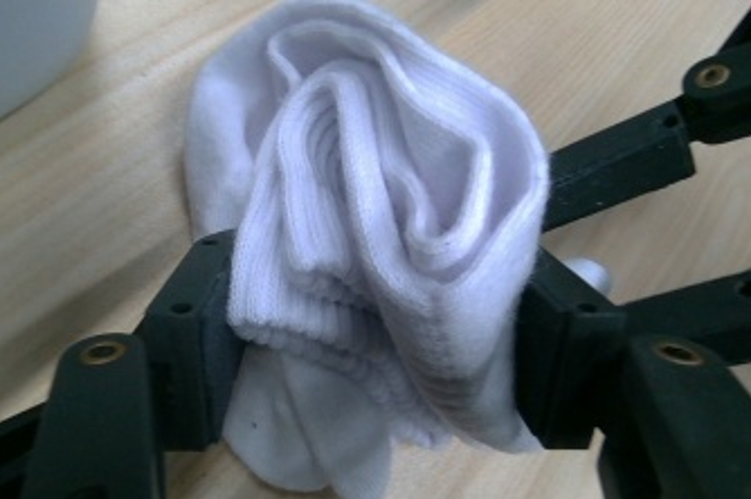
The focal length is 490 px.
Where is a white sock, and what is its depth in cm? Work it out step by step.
Location: (365, 151)
Edges: (234, 259), (534, 259)
Size in pixels = 534 - 234 = 300 px
Actual size ≈ 5.0 cm
Depth = focal length * actual size / size in pixels = 490 * 5.0 / 300 = 8.2 cm
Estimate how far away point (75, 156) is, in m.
0.10
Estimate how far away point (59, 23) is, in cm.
8.6
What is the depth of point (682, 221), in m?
0.18
